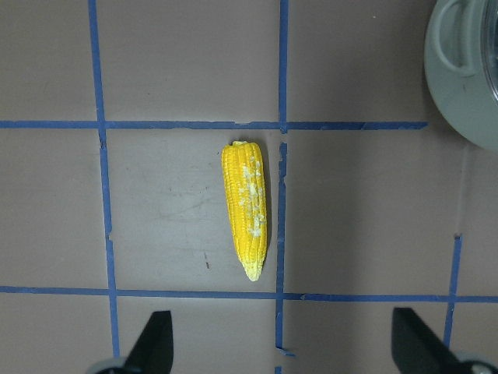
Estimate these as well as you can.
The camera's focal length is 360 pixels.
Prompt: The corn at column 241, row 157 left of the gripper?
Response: yes

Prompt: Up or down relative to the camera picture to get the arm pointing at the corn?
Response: up

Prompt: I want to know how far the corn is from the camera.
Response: 45 centimetres

